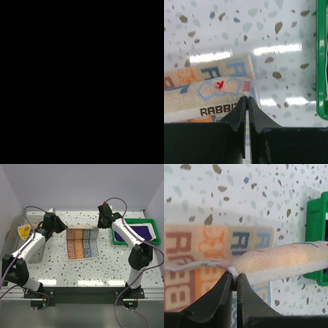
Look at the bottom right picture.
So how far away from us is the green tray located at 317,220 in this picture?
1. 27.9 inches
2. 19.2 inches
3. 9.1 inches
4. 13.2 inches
2
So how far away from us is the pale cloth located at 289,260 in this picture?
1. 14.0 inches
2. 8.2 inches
2
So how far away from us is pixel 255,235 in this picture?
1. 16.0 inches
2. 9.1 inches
1
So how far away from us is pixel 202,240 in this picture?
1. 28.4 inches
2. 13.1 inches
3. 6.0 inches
2
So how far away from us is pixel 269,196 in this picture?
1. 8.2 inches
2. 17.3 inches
2
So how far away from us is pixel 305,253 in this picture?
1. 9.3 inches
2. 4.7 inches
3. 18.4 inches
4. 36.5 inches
1
